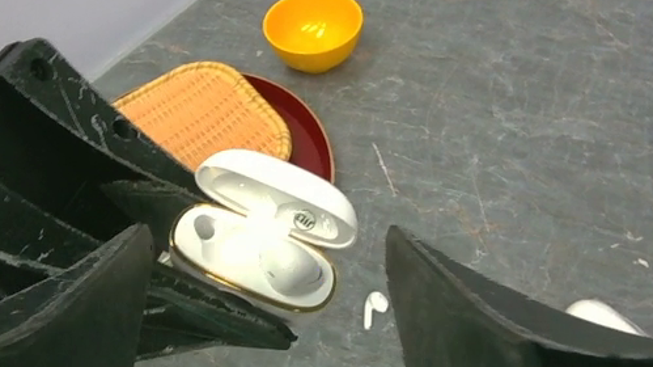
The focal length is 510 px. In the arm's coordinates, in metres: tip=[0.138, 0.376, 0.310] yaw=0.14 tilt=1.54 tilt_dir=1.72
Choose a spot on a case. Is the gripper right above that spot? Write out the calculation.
Case: at (255, 245)
Going straight down, the gripper lands at: (271, 247)
Offset right in the image ~ -0.004 m
Offset up in the image ~ 0.001 m
Image right, in the arm's axes = (cos(yaw), sin(yaw)) = (cos(0.14), sin(0.14)) = (0.990, 0.140)
Image up, in the arm's axes = (-sin(yaw), cos(yaw)) = (-0.140, 0.990)
Move = offset right * image right + offset up * image up = -0.004 * (0.990, 0.140) + 0.001 * (-0.140, 0.990) = (-0.004, 0.000) m
Target = tip + move = (0.138, 0.376) + (-0.004, 0.000) = (0.134, 0.376) m
Distance to move = sqrt((-0.004)**2 + 0.000**2) = 0.004 m
Lined up (within 0.02 m)? 0.004 < 0.02, so yes
